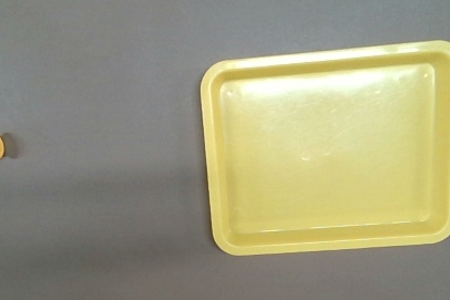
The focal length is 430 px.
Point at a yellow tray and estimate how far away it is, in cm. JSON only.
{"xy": [335, 145], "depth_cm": 58.9}
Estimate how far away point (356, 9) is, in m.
0.548
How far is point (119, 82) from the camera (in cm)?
59.0
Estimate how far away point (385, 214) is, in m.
0.606
